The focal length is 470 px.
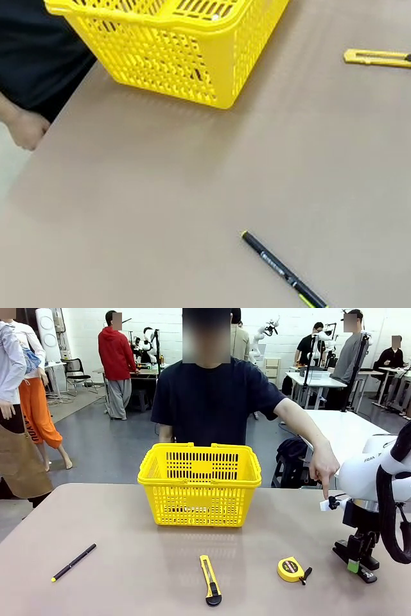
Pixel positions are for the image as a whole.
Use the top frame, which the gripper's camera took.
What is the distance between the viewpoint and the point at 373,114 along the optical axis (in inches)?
23.49

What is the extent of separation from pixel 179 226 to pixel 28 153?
55.72 inches

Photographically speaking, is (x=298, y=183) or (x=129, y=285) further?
(x=298, y=183)

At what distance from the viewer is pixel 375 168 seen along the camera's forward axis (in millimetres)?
554

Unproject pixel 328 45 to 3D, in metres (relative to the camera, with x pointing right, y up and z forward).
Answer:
(0.181, 0.167, 0.674)

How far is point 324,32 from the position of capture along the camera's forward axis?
27.21 inches

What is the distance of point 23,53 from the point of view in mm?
809

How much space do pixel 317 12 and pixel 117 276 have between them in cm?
50.7

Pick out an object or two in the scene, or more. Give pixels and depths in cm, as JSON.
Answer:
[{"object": "pen", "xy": [285, 272], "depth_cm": 49.5}]

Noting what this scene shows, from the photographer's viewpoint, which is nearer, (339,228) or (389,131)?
(339,228)

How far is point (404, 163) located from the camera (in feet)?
1.810

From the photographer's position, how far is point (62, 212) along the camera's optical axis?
0.589m

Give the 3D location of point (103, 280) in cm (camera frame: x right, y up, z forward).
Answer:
(-12.3, -14.7, 53.0)

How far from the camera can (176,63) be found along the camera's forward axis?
557 mm

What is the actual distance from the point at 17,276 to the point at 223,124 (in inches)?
13.30

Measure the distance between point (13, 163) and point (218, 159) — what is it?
4.681 ft

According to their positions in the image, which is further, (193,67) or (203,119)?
(203,119)

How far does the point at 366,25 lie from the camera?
0.691 metres
